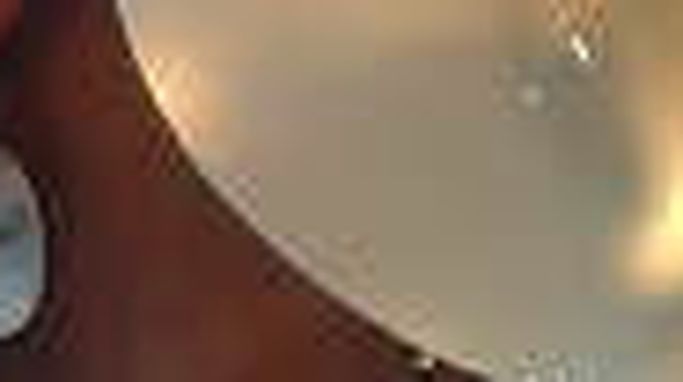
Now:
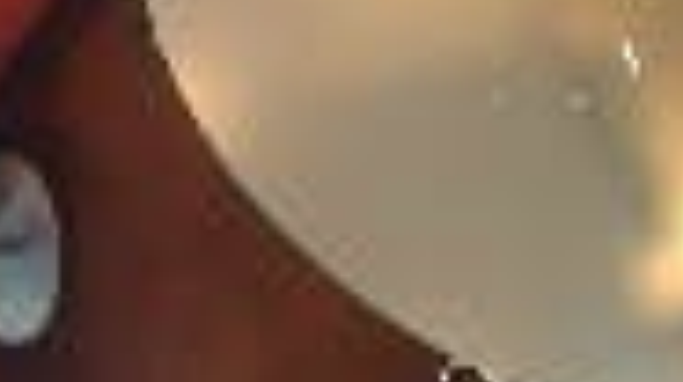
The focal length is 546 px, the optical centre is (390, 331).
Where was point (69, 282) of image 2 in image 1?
[55, 276]
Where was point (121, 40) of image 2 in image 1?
[96, 36]
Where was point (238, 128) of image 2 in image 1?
[202, 124]
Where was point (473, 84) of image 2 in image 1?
[431, 79]
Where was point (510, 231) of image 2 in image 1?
[468, 224]
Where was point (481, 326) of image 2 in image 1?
[442, 318]
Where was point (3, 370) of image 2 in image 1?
out of view
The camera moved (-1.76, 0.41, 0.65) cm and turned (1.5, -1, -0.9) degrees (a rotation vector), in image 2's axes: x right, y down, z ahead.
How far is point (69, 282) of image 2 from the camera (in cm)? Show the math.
Match in image 1: (55, 276)
Lens distortion: too large to triangulate
Estimated depth ≈ 147.2 cm
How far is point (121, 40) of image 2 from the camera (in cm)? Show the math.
Match in image 1: (96, 36)
Lens distortion: too large to triangulate
Estimated depth ≈ 127.9 cm
